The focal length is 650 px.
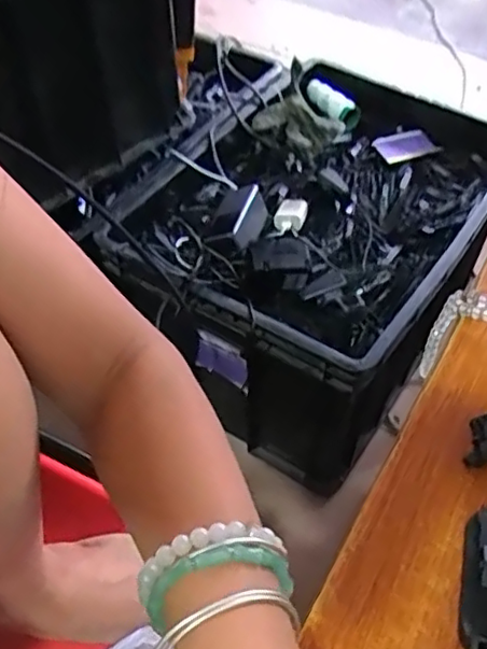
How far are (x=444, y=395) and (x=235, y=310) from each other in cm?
46.4

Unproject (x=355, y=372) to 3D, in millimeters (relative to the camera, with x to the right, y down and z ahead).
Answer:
(130, 57, 750)

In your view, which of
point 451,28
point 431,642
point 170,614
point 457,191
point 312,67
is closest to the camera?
point 170,614

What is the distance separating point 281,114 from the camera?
1.094 metres

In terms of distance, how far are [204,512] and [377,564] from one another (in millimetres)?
92

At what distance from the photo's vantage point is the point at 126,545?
48.0 centimetres

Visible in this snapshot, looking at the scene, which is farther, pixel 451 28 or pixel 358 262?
pixel 451 28

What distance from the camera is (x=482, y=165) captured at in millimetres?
1086

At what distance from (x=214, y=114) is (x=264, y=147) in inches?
5.61

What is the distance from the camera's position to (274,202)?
3.350 ft

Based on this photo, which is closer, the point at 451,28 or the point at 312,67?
the point at 312,67

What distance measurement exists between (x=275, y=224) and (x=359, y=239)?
0.410 feet

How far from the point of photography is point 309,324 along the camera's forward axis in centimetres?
85.6

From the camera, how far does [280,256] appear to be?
2.786ft

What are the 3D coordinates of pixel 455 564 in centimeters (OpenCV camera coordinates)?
(9.9, 11.2, 29.0)

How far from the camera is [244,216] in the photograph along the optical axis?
972 millimetres

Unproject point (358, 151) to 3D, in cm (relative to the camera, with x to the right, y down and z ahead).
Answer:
(19.3, -28.6, 112.2)

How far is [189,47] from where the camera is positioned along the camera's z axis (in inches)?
41.77

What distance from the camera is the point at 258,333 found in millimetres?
796

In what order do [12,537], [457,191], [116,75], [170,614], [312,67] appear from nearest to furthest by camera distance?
[170,614] < [12,537] < [116,75] < [457,191] < [312,67]

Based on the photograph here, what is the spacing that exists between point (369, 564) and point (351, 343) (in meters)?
0.561

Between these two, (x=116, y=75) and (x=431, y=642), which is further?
(x=116, y=75)
